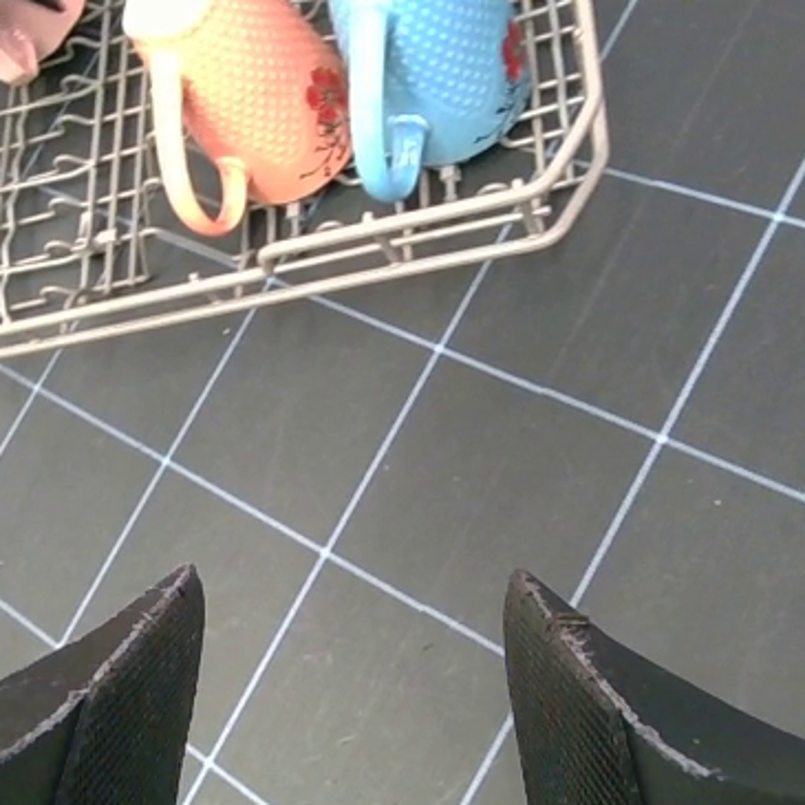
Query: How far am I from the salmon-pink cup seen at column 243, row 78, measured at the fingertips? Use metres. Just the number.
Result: 0.303
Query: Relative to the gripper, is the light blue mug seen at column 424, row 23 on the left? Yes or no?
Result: No.
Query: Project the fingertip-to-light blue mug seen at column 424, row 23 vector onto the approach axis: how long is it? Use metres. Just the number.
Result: 0.278
